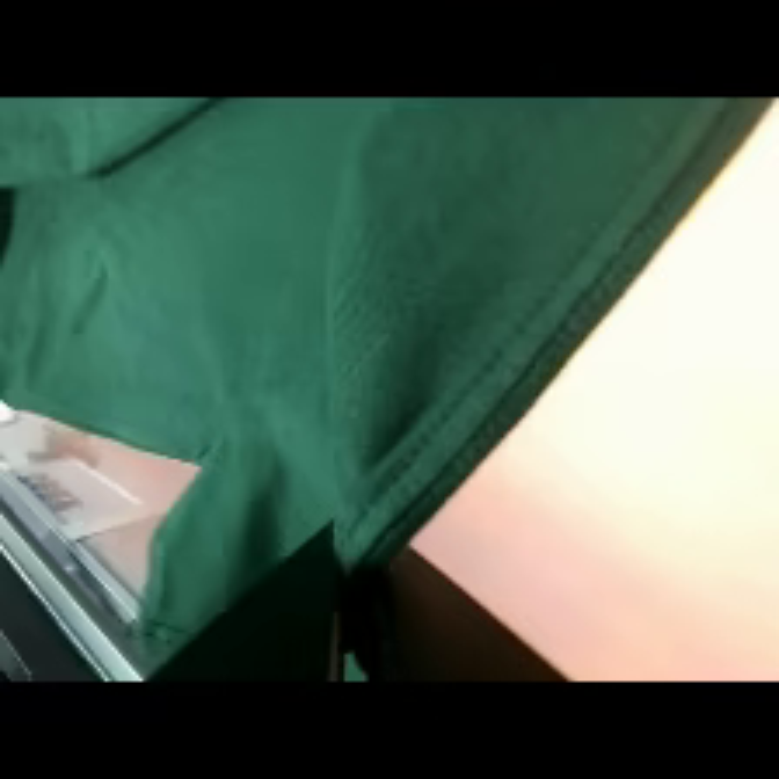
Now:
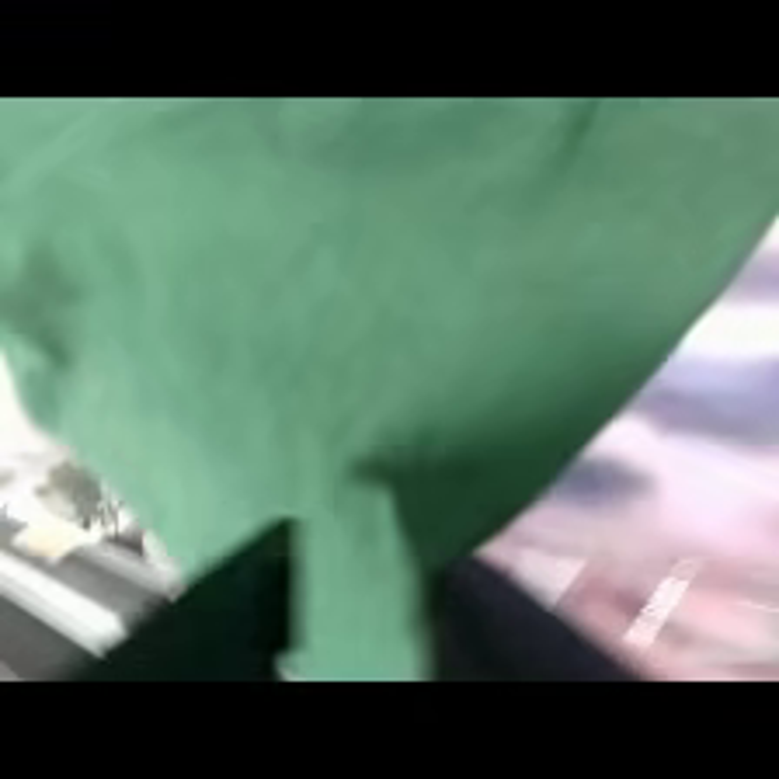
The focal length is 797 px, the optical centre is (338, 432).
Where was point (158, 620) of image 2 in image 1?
on the gripper
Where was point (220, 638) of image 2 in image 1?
on the gripper
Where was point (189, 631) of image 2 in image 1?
on the gripper
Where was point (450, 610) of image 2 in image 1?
on the gripper
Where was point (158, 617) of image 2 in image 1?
on the gripper
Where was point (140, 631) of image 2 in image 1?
on the gripper
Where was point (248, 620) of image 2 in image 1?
on the gripper
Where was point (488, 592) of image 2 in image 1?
on the gripper
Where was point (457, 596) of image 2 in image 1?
on the gripper
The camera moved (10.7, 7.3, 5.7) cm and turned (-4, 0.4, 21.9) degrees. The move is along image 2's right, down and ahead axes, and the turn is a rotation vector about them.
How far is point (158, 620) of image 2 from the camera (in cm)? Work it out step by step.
In image 1: it moves with the camera, so can't triangulate
Depth by eye ≈ 11.4 cm
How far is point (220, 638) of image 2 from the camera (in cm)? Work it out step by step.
In image 1: it moves with the camera, so can't triangulate
Depth by eye ≈ 11.0 cm
